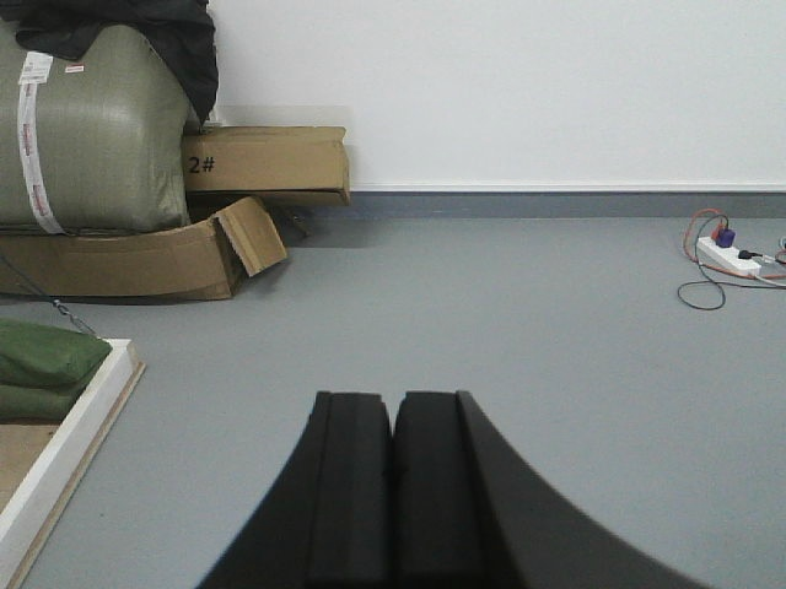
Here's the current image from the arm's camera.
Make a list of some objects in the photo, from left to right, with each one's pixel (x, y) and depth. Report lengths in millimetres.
1. white wooden frame: [38, 502], 1130 mm
2. green fabric bag: [43, 369], 1290 mm
3. large green bundle: [108, 127], 1584 mm
4. black cloth: [182, 32], 1736 mm
5. cardboard box: [206, 259], 1720 mm
6. cardboard box: [283, 166], 1865 mm
7. white power strip: [727, 258], 1918 mm

